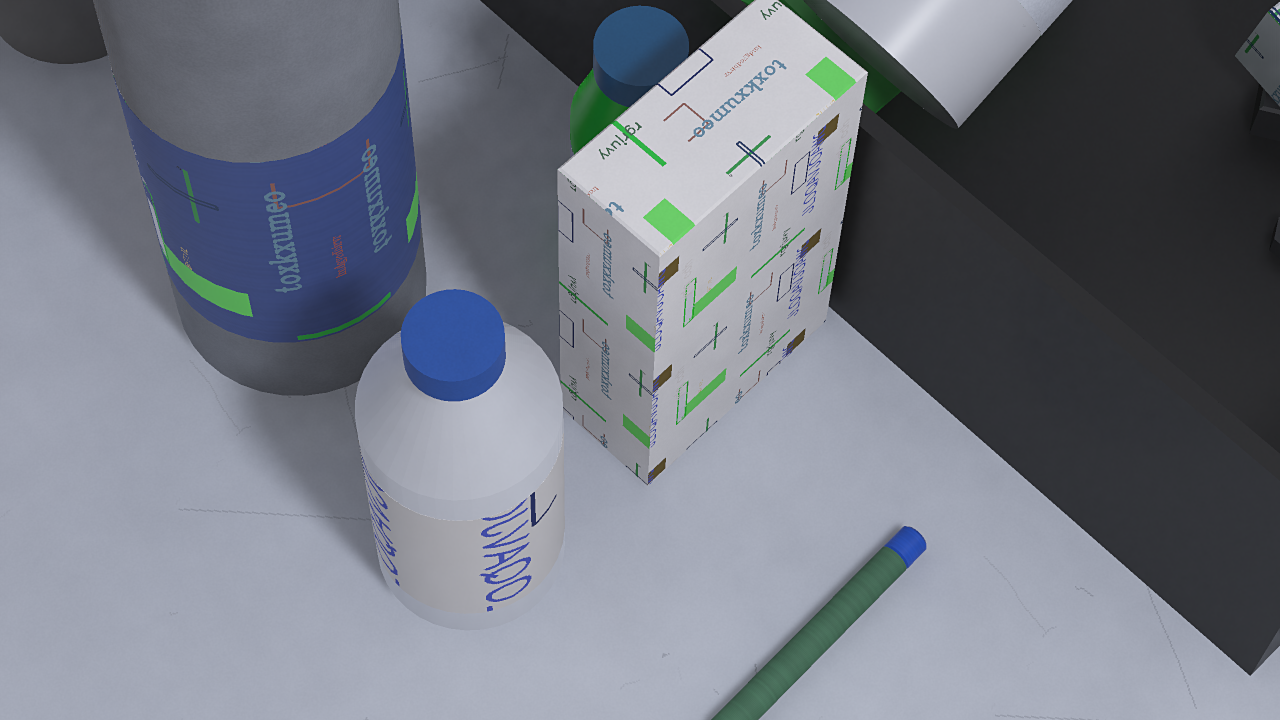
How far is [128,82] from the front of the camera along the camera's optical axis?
31.70 inches

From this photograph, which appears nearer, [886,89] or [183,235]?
[183,235]

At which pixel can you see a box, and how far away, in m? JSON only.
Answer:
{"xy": [704, 234], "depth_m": 0.814}

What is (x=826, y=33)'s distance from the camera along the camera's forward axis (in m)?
0.938

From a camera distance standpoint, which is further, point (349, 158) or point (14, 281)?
point (14, 281)

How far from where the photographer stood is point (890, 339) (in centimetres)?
95.3

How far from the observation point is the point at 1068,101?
1.011 meters

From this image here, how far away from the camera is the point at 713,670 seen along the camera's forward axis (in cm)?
91.1

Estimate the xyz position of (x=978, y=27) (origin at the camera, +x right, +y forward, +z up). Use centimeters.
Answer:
(10.7, 87.2, 10.5)

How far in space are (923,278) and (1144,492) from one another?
0.326ft

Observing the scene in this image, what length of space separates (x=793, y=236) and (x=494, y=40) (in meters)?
0.193

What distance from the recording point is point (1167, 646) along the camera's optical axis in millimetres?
918

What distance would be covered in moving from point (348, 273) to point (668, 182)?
0.436 feet

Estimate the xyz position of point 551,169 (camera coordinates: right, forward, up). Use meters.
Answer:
(-0.032, 0.997, 0.069)

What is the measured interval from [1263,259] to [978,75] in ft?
0.530

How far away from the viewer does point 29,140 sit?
0.999 metres

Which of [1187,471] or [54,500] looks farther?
[54,500]

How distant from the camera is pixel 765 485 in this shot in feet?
3.090
